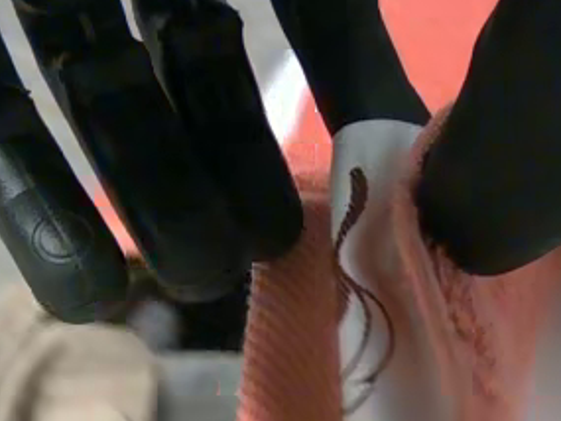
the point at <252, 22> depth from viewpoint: 26.9 in
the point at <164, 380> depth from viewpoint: 10.3 in
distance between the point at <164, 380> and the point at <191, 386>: 0.4 in
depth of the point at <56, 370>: 9.8 in
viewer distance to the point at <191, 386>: 10.4 in
